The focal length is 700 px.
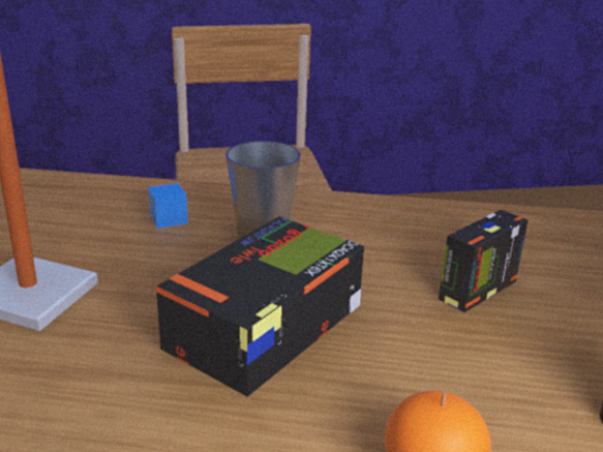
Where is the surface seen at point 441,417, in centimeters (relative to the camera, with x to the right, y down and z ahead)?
(8.7, 12.0, 44.9)

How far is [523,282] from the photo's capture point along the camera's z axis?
0.718 meters

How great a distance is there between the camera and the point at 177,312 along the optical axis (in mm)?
562

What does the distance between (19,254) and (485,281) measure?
1.426 feet

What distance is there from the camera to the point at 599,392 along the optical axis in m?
0.572

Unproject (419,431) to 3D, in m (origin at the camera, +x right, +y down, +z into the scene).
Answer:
(0.073, 0.129, 0.445)

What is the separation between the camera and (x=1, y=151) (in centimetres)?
58.5

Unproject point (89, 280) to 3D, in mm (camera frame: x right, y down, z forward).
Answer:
(-206, 53, 670)

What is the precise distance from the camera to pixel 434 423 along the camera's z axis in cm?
44.6

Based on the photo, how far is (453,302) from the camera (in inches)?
26.40

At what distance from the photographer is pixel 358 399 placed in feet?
1.808

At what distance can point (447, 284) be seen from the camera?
2.197 feet

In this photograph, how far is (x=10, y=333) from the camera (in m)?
0.608
